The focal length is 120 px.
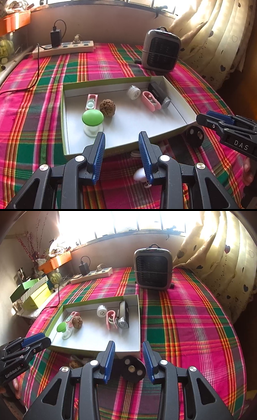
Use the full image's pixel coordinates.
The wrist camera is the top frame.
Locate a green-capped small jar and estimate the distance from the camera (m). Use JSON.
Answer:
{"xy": [93, 122], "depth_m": 0.172}

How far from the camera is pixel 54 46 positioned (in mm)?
373

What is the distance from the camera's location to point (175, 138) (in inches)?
8.54

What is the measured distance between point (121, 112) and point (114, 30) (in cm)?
50.6

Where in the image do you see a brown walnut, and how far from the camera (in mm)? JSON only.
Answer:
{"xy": [108, 107], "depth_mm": 206}

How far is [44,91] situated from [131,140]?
22.4 centimetres

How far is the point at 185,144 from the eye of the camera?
21.1 centimetres

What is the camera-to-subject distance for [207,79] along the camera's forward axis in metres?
0.824

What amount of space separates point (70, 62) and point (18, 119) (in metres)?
0.243

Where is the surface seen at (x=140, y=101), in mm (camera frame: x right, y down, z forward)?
(26, -7, 269)

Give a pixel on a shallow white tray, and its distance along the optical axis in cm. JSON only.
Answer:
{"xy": [174, 99], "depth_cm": 27.6}

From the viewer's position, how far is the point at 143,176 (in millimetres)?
139

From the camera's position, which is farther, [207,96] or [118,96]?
[207,96]

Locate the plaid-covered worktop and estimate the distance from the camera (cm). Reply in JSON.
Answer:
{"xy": [22, 128], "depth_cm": 16.3}

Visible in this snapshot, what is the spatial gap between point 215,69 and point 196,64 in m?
0.199

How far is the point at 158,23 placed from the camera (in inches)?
21.88

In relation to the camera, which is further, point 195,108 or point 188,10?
point 188,10

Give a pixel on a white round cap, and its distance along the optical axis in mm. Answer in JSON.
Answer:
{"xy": [133, 92], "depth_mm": 248}

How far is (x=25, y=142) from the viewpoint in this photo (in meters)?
0.148

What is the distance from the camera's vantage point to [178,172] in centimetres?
6.4

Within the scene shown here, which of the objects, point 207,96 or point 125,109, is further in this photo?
point 207,96

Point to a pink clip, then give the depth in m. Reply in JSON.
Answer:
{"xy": [92, 101], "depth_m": 0.212}

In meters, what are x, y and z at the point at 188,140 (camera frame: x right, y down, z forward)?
(0.117, 0.070, 0.209)
